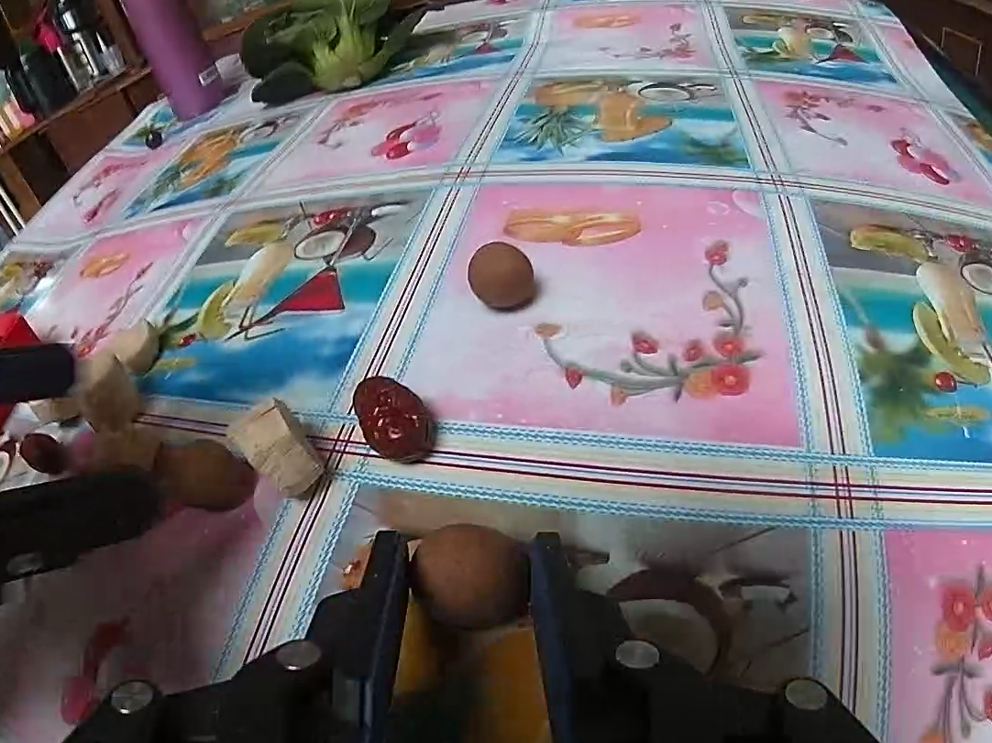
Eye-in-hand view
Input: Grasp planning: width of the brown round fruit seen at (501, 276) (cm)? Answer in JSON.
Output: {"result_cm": 2.1}
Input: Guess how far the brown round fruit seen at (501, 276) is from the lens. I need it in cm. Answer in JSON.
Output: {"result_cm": 17.7}
